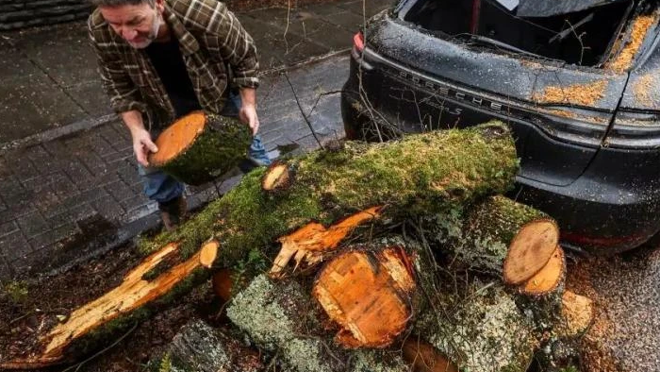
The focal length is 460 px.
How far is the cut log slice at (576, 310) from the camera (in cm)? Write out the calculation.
Endpoints: (571, 290), (571, 337)
Physical span ≈ 21.6 cm
Span in pixels = 337 - 290 = 47 px
Distance = focal length · physical span / span in pixels = 460 · 21.6 / 47 = 211.4 cm
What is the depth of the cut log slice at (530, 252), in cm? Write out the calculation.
Endpoints: (552, 220), (507, 283)
Physical span ≈ 32.7 cm
Span in pixels = √((552 - 507)² + (283 - 220)²) = 77 px
Distance = focal length · physical span / span in pixels = 460 · 32.7 / 77 = 195.4 cm
